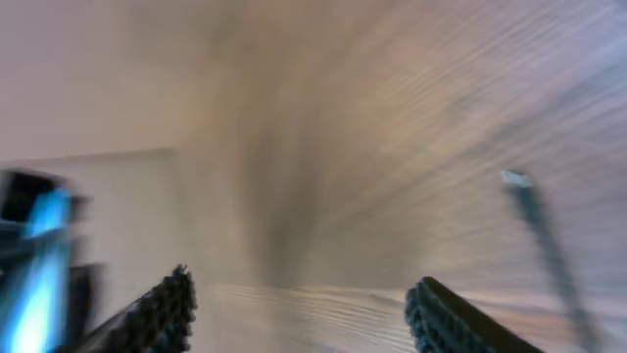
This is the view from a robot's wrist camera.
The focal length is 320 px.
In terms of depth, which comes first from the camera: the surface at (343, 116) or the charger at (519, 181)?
the charger at (519, 181)
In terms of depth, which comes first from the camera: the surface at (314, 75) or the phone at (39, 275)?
the phone at (39, 275)
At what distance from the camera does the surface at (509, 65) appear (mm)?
171 millimetres
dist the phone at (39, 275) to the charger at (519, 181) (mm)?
265 millimetres
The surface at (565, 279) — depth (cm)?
16.8 centimetres
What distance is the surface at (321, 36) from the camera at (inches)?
11.5 inches
